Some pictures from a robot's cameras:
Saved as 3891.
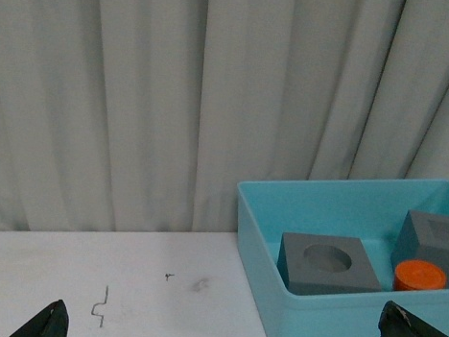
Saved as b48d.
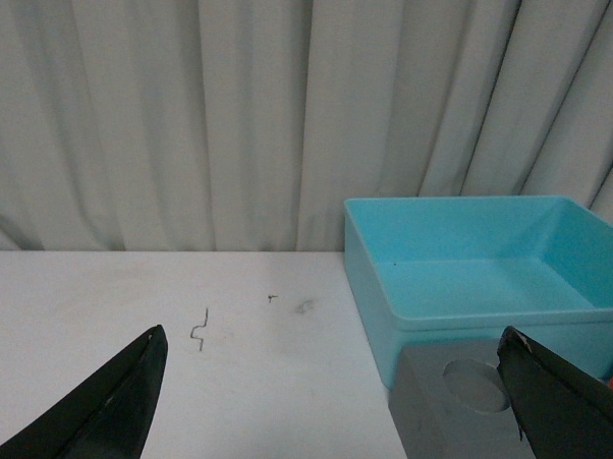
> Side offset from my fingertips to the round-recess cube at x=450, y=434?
Just about 102 mm right.
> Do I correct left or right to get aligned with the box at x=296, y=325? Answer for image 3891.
The answer is right.
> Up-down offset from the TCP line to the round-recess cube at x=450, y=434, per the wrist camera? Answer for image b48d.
You need 178 mm down.
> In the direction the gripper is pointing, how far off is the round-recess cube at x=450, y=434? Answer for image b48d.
95 mm from the fingertips.
